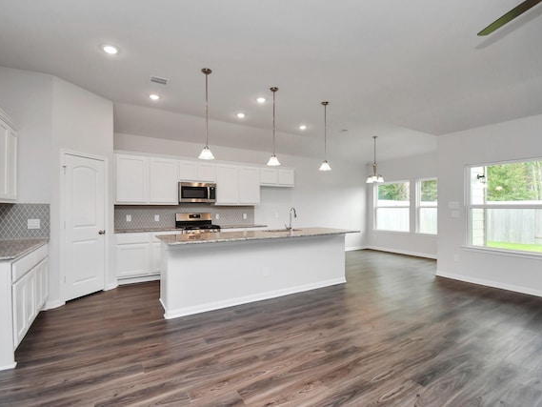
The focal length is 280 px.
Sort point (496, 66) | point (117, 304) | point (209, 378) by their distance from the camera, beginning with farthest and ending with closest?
point (117, 304)
point (496, 66)
point (209, 378)

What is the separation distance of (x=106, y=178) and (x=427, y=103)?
4977mm

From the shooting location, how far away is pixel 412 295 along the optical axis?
4.17m

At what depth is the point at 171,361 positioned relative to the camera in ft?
7.88

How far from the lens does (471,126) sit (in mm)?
4796

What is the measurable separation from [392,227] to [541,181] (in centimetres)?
403

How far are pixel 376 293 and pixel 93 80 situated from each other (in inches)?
194

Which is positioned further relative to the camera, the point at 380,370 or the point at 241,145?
the point at 241,145

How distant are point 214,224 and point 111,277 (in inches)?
87.2

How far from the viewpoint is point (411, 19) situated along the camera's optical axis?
2.42 meters

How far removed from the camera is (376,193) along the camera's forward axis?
8.63 metres

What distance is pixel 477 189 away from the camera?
4.94 m

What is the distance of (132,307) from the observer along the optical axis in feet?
12.0

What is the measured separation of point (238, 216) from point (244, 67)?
12.2ft

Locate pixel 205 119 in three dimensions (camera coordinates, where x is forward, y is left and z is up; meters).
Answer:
(5.18, 1.20, 1.53)

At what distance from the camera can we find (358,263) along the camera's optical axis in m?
6.40

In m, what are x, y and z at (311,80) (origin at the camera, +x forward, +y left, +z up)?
(3.62, -0.51, 1.57)

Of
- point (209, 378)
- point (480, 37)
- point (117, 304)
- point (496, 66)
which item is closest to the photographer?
point (209, 378)

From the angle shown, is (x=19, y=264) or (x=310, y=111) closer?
(x=19, y=264)

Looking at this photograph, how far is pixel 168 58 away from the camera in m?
3.13

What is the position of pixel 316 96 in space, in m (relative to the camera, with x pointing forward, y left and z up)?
(4.14, -0.67, 1.56)

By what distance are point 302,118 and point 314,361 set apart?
399 centimetres

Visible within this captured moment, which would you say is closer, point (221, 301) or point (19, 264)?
point (19, 264)
